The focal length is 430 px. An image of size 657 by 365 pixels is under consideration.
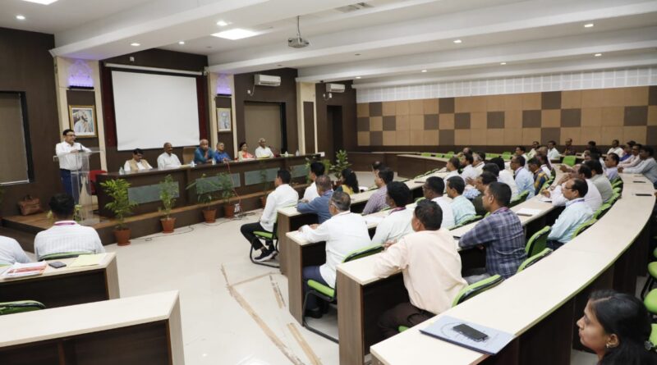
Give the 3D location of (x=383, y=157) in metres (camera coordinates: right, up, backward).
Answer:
(1.97, 0.92, -15.41)

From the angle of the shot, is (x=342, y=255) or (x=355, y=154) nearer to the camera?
(x=342, y=255)

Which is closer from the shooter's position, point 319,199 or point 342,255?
point 342,255

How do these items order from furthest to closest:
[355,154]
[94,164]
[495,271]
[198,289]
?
[355,154] > [94,164] > [198,289] > [495,271]

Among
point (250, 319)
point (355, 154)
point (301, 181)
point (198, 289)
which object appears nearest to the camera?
point (250, 319)

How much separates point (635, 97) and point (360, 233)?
472 inches

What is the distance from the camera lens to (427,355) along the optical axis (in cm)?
175

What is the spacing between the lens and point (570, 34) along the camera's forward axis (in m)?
8.87

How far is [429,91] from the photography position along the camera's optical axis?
14867 mm

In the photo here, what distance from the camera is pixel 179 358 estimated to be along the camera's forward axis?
8.24 ft

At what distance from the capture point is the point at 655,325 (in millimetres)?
2553

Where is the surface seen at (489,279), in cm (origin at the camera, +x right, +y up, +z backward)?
(91, -55, -241)

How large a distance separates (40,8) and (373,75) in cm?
832

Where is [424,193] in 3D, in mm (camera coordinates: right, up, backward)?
(975, -116, -4320)

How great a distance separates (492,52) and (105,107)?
861cm

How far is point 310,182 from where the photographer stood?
10.8 metres

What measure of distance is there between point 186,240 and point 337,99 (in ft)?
32.0

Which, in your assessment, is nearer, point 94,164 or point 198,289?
point 198,289

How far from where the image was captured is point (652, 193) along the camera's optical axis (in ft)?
18.1

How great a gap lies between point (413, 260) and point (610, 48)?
9033 millimetres

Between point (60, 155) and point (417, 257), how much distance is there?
612cm

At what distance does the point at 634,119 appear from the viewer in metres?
11.9

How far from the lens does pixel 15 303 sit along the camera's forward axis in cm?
239
